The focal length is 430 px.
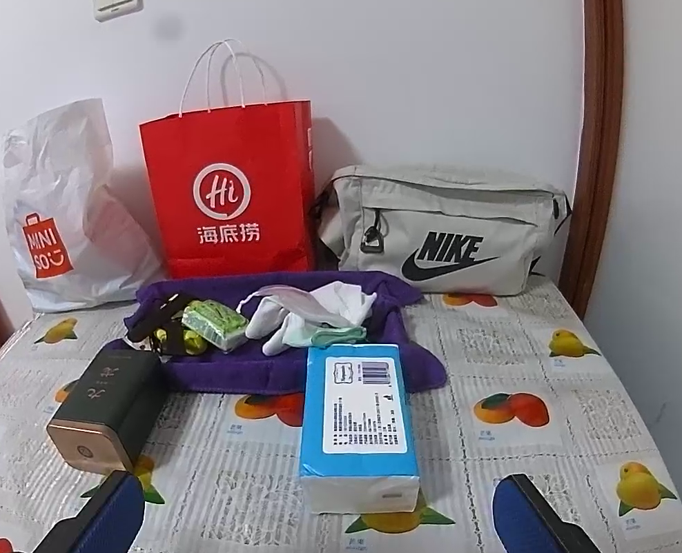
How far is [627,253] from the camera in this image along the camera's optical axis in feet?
1.985

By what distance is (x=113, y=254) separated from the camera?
573 millimetres

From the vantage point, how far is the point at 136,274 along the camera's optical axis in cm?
61.3

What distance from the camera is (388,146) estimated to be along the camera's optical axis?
0.684 meters

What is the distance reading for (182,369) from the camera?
418mm

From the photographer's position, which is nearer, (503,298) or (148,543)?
(148,543)

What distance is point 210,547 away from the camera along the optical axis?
26.8 centimetres

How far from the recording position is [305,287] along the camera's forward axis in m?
0.607

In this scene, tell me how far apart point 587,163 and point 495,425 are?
0.535 metres

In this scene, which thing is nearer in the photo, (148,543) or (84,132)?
(148,543)

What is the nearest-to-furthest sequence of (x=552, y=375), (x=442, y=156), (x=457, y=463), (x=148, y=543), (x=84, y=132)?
(x=148, y=543), (x=457, y=463), (x=552, y=375), (x=84, y=132), (x=442, y=156)

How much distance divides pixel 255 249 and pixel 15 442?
0.422 metres

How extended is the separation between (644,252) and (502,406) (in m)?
0.400

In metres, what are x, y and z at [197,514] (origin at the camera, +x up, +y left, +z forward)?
(-0.193, 0.119, 0.296)

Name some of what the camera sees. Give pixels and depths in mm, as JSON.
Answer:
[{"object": "grey Nike pouch", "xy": [442, 232], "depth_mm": 585}, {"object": "dark tin", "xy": [108, 414], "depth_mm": 318}, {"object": "purple towel", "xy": [242, 373], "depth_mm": 419}, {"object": "red paper bag", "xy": [232, 197], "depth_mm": 587}, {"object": "black-and-yellow strap", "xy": [166, 318], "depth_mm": 497}, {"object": "green tissue packet", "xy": [215, 321], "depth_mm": 480}]

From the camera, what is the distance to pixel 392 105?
65.5 centimetres

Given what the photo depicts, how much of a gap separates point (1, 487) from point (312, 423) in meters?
0.341

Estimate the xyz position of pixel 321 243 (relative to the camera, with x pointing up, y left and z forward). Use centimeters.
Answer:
(5.6, 3.2, 70.6)
